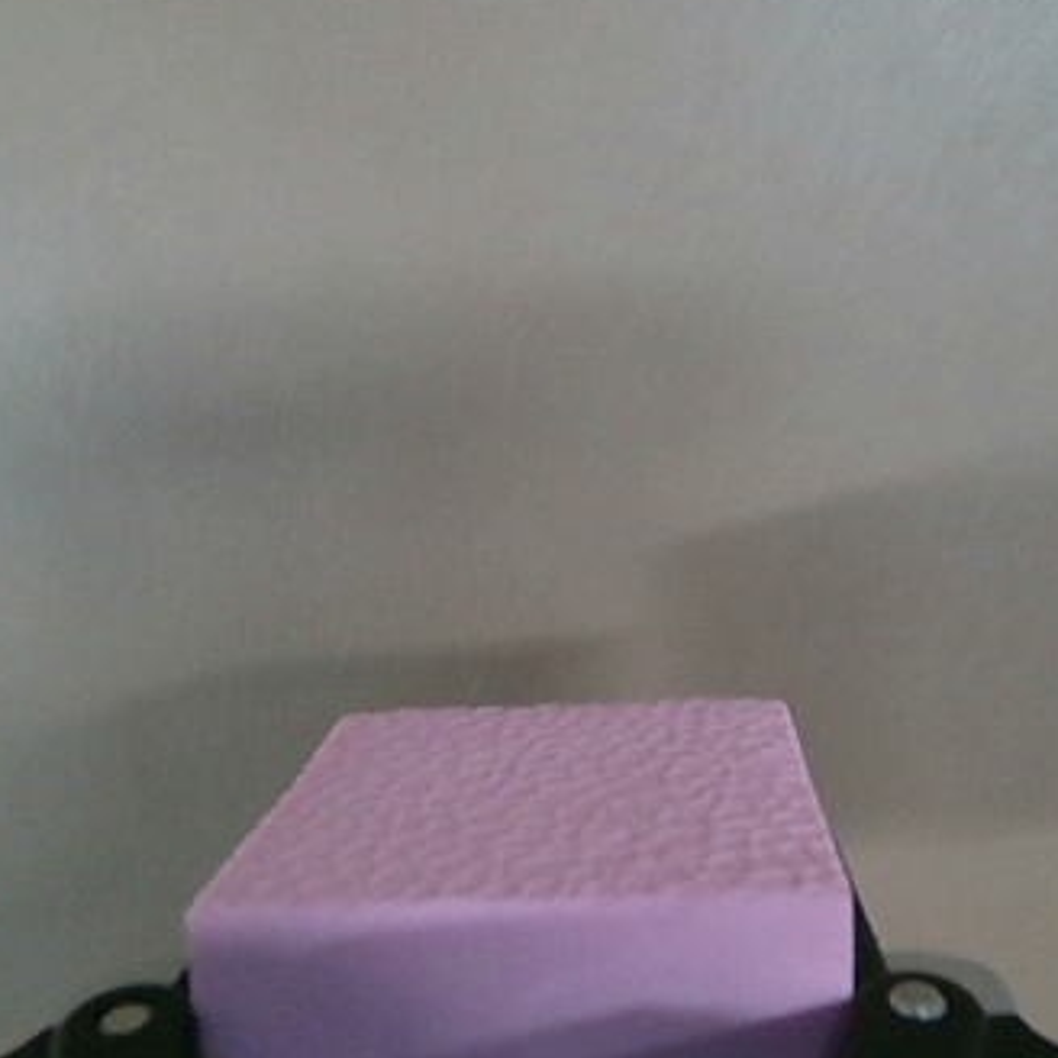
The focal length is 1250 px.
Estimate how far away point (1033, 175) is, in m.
0.22
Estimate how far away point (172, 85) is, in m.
0.22
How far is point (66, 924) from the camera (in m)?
0.24
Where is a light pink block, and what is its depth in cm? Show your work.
Position in the image: (520, 946)
Endpoints: (191, 945), (849, 945)
Apparent size = 849 − 191 = 658 px
Real size ≈ 5.8 cm
Distance = focal length × real size / apparent size = 1250 × 5.8 / 658 = 11.0 cm
